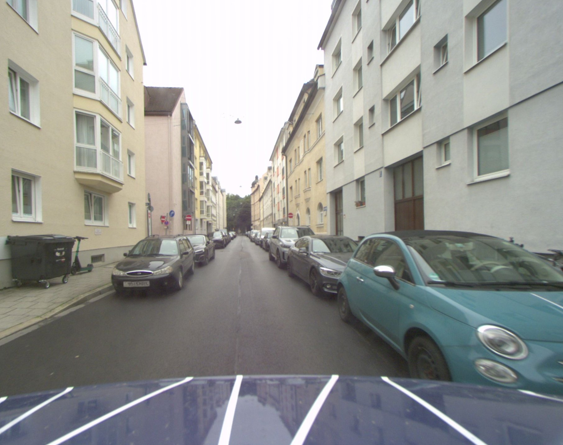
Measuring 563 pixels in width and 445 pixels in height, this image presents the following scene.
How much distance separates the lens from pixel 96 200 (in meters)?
11.0

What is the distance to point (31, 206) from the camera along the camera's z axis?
718 centimetres

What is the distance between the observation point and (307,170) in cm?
2511

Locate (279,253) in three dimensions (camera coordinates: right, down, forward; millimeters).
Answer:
(-164, 1232, 11255)

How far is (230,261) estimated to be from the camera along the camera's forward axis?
572 inches

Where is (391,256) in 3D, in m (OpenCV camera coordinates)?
(1.24, 0.41, 3.51)

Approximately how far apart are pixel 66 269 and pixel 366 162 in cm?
1231

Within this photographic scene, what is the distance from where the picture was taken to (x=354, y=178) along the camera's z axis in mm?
15037

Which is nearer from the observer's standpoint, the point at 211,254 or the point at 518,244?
the point at 518,244

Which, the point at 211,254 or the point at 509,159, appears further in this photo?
the point at 211,254

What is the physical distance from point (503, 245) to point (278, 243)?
7235mm

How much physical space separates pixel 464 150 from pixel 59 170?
38.5 feet

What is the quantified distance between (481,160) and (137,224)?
585 inches

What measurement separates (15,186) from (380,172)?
41.0 ft

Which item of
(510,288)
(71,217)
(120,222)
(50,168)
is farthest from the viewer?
(120,222)

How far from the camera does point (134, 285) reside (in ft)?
20.3

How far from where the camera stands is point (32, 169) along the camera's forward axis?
7.07m

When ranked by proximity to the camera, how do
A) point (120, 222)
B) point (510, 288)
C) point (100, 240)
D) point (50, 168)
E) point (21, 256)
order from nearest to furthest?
1. point (510, 288)
2. point (21, 256)
3. point (50, 168)
4. point (100, 240)
5. point (120, 222)

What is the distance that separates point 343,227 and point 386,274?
45.7 feet

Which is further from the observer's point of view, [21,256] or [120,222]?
[120,222]

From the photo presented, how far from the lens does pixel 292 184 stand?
33256 millimetres

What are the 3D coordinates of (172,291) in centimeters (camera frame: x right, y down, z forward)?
(-276, 175, 671)

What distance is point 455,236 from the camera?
8.32 metres
